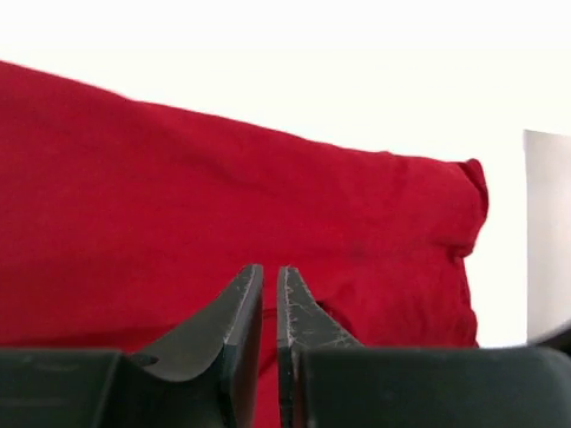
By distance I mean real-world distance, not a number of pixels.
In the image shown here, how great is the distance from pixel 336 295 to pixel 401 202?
0.342 ft

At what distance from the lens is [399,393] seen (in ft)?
0.10

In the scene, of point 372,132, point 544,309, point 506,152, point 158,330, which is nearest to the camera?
point 158,330

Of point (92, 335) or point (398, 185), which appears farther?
point (398, 185)

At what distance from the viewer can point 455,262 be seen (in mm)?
451

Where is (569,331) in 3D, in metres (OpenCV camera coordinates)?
(0.184, 0.076, 0.295)

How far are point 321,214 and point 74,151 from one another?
0.17 meters

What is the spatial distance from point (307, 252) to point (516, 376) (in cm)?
28.3

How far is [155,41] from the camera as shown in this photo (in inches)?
9.49

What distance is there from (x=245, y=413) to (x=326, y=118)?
259 millimetres

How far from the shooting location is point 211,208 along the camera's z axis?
0.26 meters

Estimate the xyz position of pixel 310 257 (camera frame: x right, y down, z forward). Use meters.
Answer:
(0.017, 0.030, 0.317)

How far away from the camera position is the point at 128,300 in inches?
8.89

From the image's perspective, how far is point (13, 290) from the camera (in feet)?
0.62

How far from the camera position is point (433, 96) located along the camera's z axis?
0.47 m

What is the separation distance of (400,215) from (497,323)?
1.024 ft

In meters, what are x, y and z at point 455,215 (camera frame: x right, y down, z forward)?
(0.157, 0.001, 0.426)

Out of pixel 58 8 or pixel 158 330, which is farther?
pixel 158 330

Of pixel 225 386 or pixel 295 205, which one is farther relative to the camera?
pixel 295 205

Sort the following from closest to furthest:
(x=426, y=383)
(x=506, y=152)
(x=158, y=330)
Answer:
(x=426, y=383) → (x=158, y=330) → (x=506, y=152)

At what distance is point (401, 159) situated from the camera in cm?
40.3

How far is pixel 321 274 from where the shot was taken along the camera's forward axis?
32.2 cm

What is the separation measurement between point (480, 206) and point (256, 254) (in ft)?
0.88
